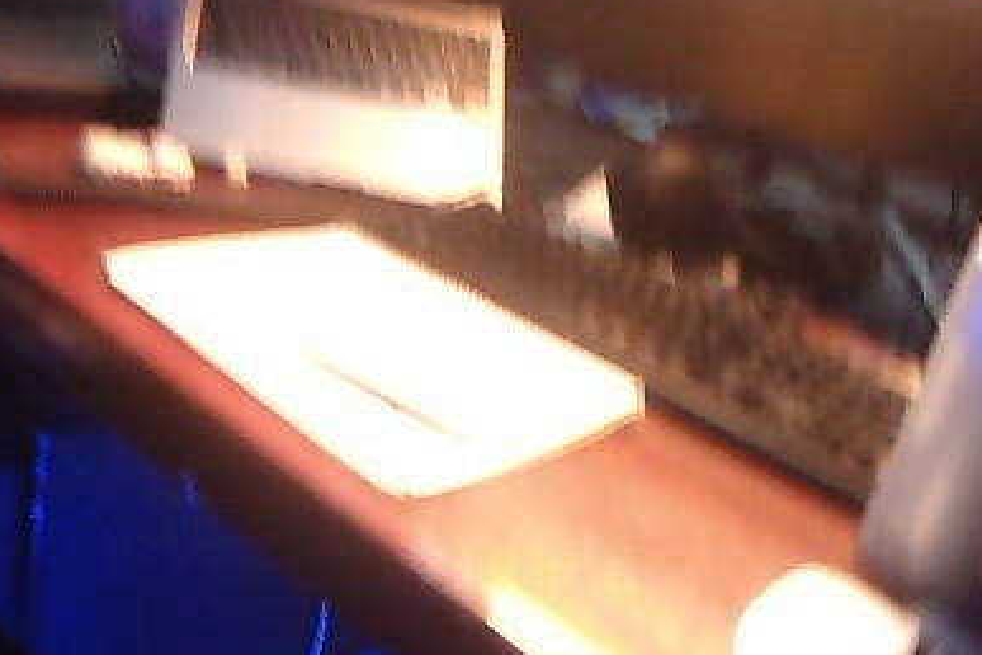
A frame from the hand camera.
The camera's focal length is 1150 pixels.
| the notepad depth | 0.701 m |
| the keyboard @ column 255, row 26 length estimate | 0.265 m |
